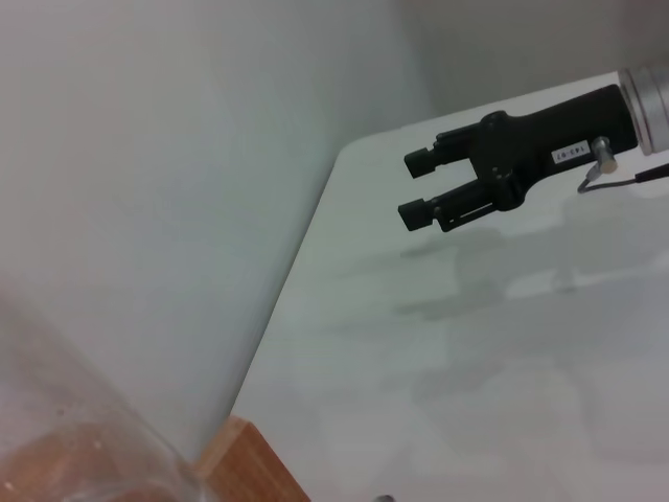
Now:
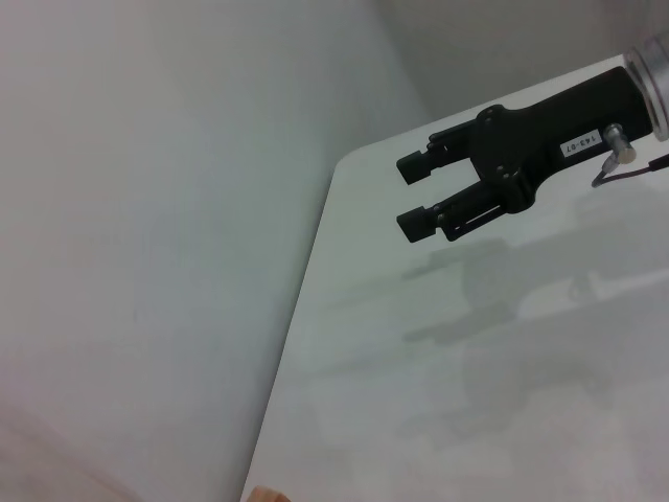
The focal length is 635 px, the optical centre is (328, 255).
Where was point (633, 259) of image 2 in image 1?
[614, 257]
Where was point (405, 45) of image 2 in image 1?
[422, 45]
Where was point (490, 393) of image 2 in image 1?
[469, 365]
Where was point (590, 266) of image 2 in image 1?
[573, 260]
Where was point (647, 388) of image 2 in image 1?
[612, 370]
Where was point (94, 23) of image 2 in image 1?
out of view
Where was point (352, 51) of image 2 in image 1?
[372, 44]
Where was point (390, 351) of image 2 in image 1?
[380, 322]
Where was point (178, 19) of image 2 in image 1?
out of view
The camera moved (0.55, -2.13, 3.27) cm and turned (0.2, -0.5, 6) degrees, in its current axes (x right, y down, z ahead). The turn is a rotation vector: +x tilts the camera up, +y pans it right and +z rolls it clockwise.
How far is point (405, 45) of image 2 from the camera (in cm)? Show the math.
Same point in image 1: (422, 45)
Lens distortion: small
Corrected for the turn = (422, 45) rotated by (-0.2, 0.5, -6) degrees = (405, 38)
Shift in y = 38 − 45 = -7 px, too small to triangulate
Depth by eye ≈ 98.4 cm
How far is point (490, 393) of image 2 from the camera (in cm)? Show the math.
Same point in image 1: (469, 365)
Lens distortion: small
Corrected for the turn = (469, 365) rotated by (-0.2, 0.5, -6) degrees = (486, 352)
Shift in y = 352 − 393 = -41 px
Pixels from centre = 352 − 255 = 97 px
Depth = (focal length × move down − pixels from centre × move ahead) / shift = (635 × (-2.13) − 97 × 3.27) / (-41) = (-1352.55 − 317.19) / (-41) = -1669.74 / (-41) = 40.7 cm
